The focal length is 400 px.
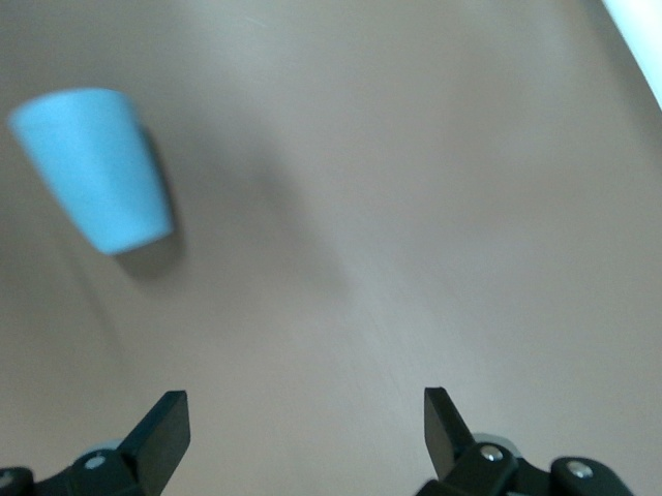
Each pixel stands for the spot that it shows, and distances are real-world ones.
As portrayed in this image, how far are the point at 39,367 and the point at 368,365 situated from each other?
274mm

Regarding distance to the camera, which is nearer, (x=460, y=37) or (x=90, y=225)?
(x=90, y=225)

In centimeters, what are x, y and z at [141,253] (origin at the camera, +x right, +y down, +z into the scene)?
(-15.9, 0.3, 32.9)

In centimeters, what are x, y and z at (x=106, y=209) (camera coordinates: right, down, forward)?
(-16.1, -2.9, 28.2)

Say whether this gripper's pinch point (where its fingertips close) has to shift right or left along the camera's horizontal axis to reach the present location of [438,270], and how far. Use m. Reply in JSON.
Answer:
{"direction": "right", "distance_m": 0.100}

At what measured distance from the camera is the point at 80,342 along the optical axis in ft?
1.08

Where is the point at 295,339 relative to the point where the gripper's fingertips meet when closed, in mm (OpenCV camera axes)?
(-21, 16, 174)

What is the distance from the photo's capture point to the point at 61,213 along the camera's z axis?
1.065ft

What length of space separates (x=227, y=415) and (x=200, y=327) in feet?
0.26

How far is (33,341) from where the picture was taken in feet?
1.08

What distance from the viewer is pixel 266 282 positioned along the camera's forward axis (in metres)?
0.34

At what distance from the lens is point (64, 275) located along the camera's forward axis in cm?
32.8

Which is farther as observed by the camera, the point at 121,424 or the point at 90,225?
the point at 121,424

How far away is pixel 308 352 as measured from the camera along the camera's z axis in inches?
13.34

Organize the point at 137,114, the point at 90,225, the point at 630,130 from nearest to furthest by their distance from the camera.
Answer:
the point at 90,225, the point at 137,114, the point at 630,130

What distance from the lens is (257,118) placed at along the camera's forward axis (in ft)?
1.08

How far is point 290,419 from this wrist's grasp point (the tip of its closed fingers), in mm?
196

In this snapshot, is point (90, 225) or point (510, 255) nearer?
point (90, 225)

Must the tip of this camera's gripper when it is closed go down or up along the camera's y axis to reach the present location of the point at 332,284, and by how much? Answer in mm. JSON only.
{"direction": "up", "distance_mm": 30}

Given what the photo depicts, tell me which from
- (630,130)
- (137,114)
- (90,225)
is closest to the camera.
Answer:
(90,225)

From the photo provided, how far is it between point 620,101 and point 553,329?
0.21 m

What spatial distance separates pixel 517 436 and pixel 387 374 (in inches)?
5.11

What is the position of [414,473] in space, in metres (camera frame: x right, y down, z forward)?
(0.070, 0.195, 0.345)

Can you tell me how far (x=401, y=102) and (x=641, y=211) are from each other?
232mm

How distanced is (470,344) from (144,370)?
0.28 meters

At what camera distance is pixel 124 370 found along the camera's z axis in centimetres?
33.2

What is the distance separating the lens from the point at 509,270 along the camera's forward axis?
0.35 metres
